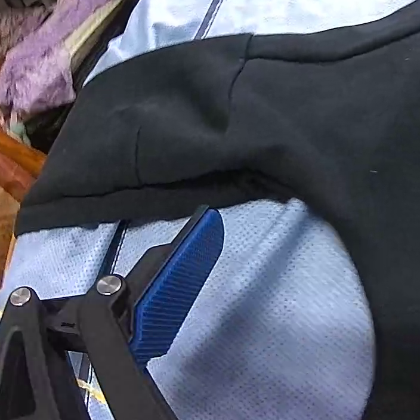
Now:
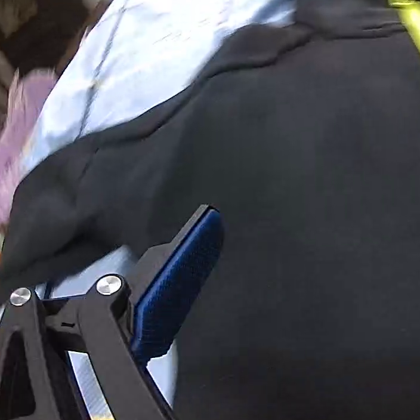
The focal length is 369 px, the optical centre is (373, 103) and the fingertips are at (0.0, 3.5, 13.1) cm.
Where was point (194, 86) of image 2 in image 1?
[417, 20]
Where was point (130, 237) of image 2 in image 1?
[328, 191]
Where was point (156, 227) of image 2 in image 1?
[382, 184]
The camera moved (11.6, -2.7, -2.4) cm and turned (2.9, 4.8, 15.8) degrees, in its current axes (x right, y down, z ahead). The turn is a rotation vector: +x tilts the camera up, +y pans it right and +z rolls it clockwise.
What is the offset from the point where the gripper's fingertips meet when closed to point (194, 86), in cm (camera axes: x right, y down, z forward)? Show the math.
Same point in image 1: (417, 20)
Lens distortion: too large to triangulate
Depth by eye ~ 22.9 cm
Right of the camera ~ -12.2 cm
Down from the camera ~ -1.1 cm
From the fingertips = (right, down, depth) - fingertips = (-12.2, -1.1, 22.9) - (0.0, 3.5, 13.1) = (-12.2, -4.6, 9.8) cm
Between the fingers? no
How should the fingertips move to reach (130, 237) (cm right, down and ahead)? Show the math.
Same point in image 1: (328, 191)
Lens distortion: too large to triangulate
Depth by eye ~ 16.1 cm
Right of the camera ~ -13.4 cm
Down from the camera ~ 7.4 cm
From the fingertips = (right, down, depth) - fingertips = (-13.4, 7.4, 16.1) - (0.0, 3.5, 13.1) = (-13.4, 3.9, 3.0) cm
Between the fingers? no
